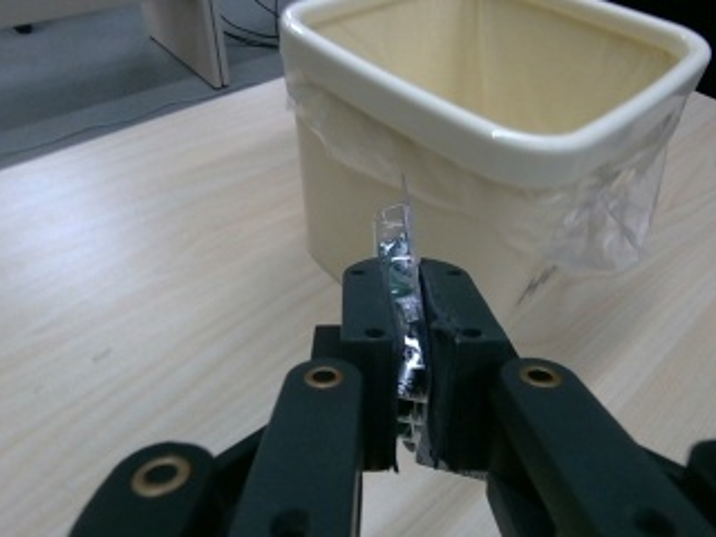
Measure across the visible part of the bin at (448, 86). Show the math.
Physical size ≈ 18.3 cm
Edge pixels: (300, 161), (663, 161)
Size in the image = 663 - 300 = 363 px
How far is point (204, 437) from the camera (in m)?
0.239
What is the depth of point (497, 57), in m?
0.307
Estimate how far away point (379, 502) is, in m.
0.224
